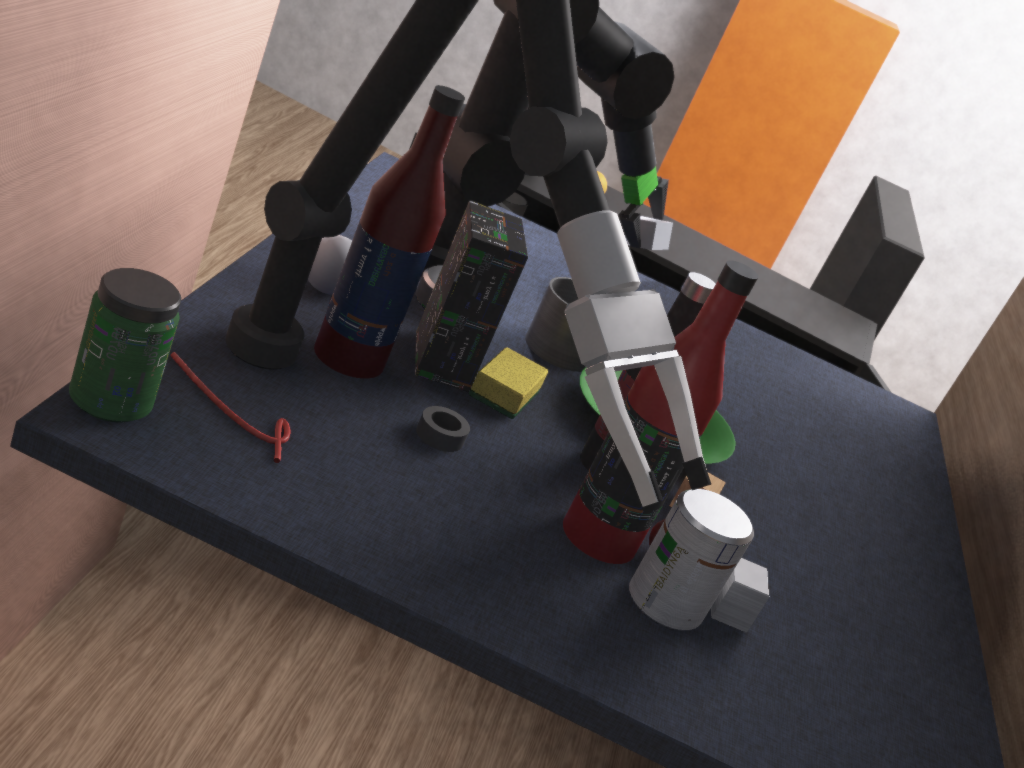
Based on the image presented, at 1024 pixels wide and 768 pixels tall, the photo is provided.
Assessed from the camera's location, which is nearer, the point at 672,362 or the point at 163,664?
the point at 672,362

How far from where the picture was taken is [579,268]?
977 millimetres

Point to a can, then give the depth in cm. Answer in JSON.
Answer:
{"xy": [690, 559], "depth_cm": 107.1}

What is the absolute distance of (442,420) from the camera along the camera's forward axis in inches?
48.92

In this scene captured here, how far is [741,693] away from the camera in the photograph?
3.513 ft

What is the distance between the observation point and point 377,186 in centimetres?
119.2

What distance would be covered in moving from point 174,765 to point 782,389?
109.0cm

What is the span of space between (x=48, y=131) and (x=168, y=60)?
25.5cm

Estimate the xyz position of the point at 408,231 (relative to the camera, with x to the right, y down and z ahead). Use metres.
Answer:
(-0.099, -0.146, 1.186)

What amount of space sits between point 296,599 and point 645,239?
105.5cm

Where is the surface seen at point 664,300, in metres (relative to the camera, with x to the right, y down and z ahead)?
(0.218, -0.119, 1.776)

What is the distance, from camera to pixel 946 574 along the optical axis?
140.3 centimetres

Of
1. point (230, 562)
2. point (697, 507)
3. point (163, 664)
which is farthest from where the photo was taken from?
point (230, 562)

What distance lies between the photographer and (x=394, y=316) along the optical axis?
48.85 inches

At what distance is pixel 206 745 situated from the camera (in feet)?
6.491

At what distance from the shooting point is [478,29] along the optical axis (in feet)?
14.134

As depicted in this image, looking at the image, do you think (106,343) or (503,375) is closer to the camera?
(106,343)

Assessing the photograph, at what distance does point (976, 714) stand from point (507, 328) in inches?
26.28
